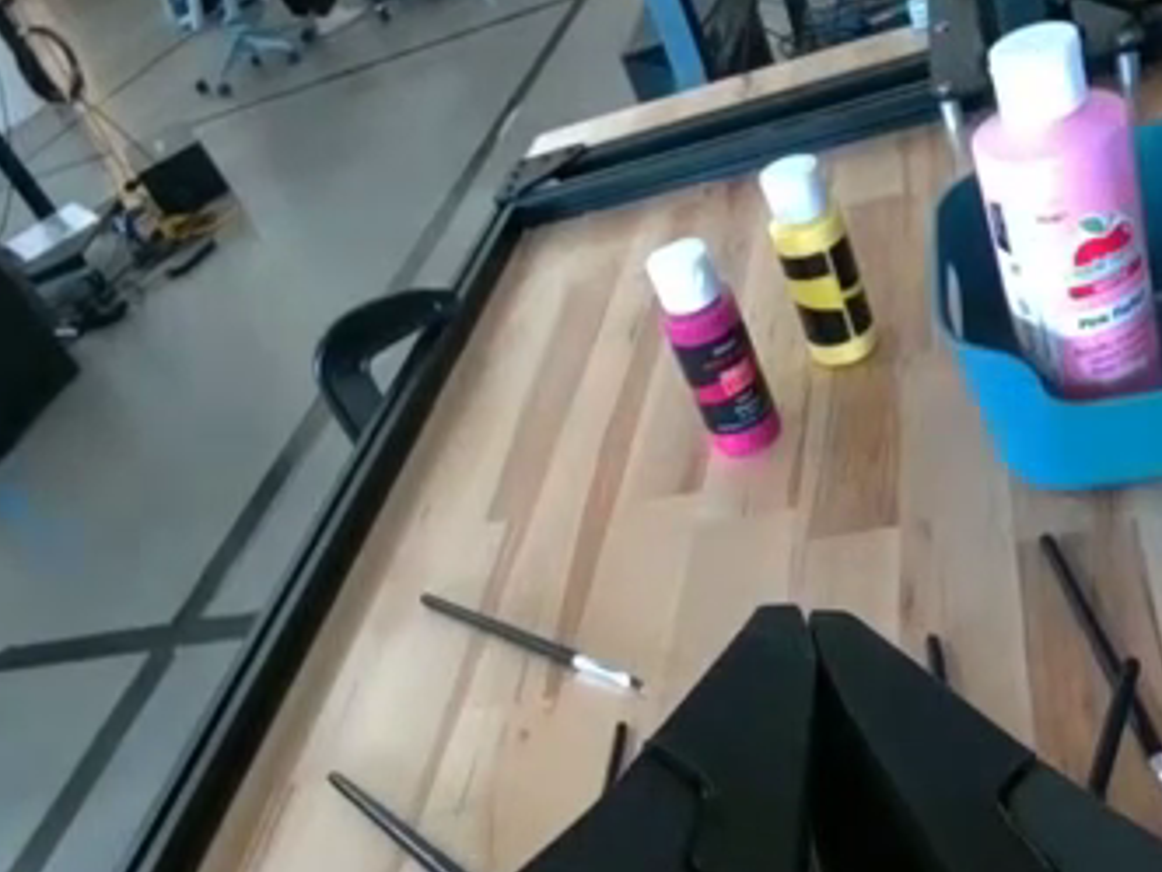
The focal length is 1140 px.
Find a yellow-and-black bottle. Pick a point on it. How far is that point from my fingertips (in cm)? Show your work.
Where the fingertips would meet: pixel (812, 684), depth ~ 11.0 cm
Yellow-and-black bottle: pixel (813, 246), depth ~ 51.1 cm
Forward = object depth - fingertip depth = 51.1 - 11.0 = 40.1 cm
Right of the fingertips ~ 3.8 cm
Down from the fingertips ~ -12.7 cm
Total distance = sqrt(forward**2 + right**2 + down**2) = sqrt(40.1**2 + 3.8**2 + (-12.7)**2) = 42.2 cm
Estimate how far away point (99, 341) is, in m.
3.602
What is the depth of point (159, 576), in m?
2.363
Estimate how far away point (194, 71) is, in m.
5.560
